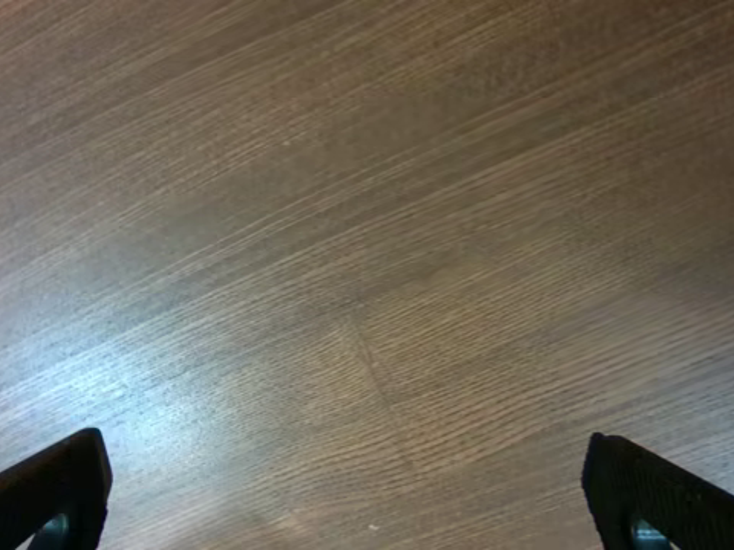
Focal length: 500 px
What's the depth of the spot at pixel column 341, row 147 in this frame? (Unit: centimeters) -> It's 29 cm away.
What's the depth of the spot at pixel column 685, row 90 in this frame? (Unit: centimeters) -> It's 26 cm away.
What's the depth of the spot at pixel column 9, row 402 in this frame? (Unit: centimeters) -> It's 31 cm away.
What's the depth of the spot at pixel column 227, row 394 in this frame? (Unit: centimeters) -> It's 29 cm away.
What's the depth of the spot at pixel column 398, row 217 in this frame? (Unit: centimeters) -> It's 28 cm away.
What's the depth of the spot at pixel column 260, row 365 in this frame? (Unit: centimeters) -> It's 29 cm away.
